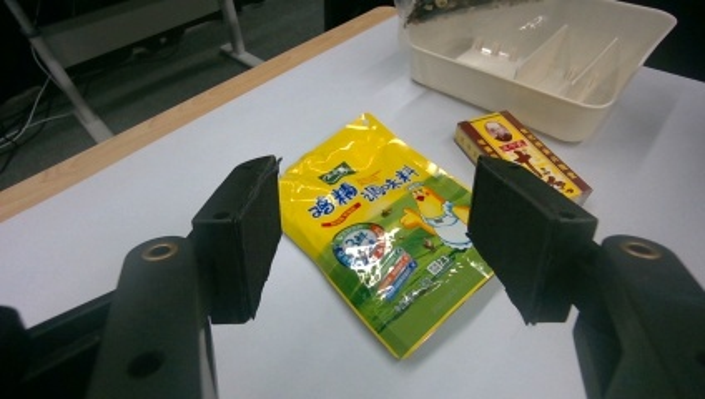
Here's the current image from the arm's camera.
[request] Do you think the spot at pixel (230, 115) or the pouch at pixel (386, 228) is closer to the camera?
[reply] pouch at pixel (386, 228)
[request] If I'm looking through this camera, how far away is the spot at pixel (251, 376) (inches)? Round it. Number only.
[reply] 9
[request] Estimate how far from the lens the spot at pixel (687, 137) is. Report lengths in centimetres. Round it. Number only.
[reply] 38
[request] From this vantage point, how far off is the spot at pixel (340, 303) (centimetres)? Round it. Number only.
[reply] 26
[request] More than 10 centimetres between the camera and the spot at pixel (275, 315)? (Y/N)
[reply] Y
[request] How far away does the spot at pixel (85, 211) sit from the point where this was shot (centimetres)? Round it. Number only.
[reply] 32
